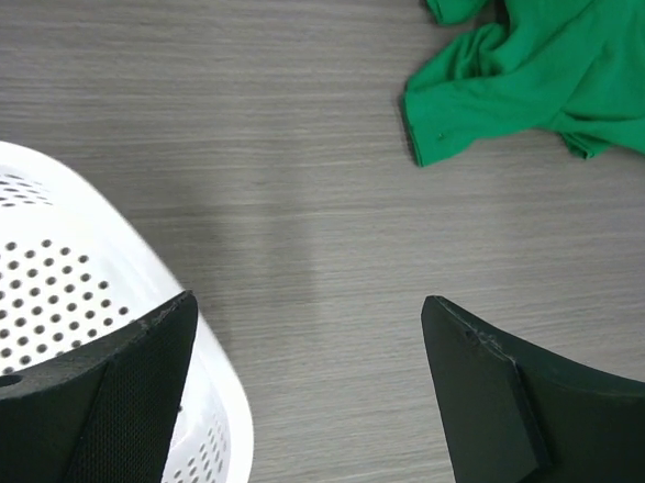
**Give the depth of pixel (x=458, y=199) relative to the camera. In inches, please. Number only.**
13.1

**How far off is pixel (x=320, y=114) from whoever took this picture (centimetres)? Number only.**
31.6

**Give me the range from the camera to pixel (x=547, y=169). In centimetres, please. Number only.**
34.9

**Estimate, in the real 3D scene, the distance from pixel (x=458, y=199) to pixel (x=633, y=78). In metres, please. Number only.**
0.173

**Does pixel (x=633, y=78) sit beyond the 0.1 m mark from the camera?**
yes

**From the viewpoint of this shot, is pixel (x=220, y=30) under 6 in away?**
no

